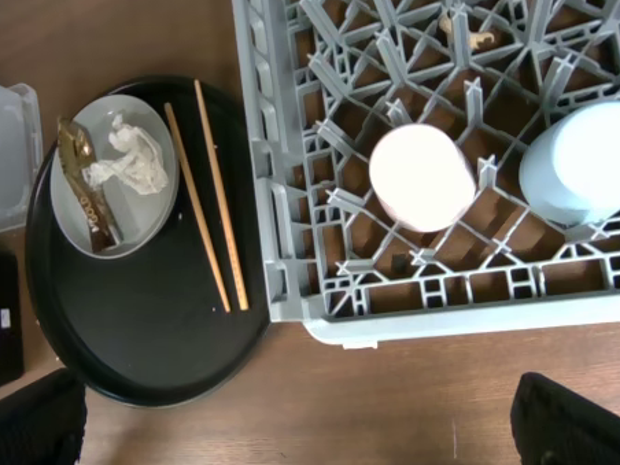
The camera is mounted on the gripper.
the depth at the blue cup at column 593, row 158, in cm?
Roughly 25.6 cm from the viewpoint.
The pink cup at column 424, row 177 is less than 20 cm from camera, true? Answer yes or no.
no
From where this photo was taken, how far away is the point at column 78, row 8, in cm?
56.5 cm from the camera.
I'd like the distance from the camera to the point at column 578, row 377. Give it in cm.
Maybe 34.9 cm.
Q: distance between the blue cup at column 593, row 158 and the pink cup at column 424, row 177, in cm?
Roughly 9.4 cm in a straight line.
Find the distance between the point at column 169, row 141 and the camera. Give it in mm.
It's about 474 mm away.
